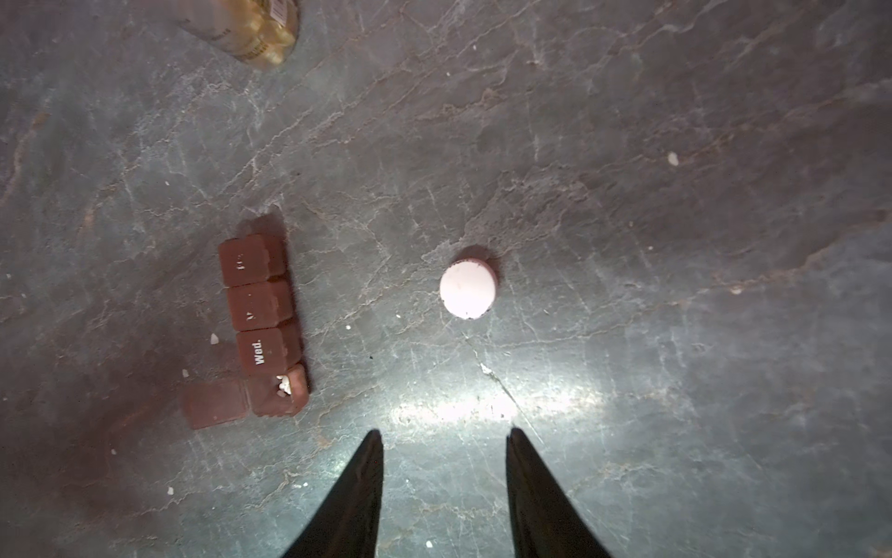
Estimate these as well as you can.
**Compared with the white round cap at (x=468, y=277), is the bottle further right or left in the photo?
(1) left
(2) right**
(1)

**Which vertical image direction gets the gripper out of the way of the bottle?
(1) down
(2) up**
(1)

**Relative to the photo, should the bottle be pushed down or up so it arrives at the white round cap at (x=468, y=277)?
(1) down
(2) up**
(1)

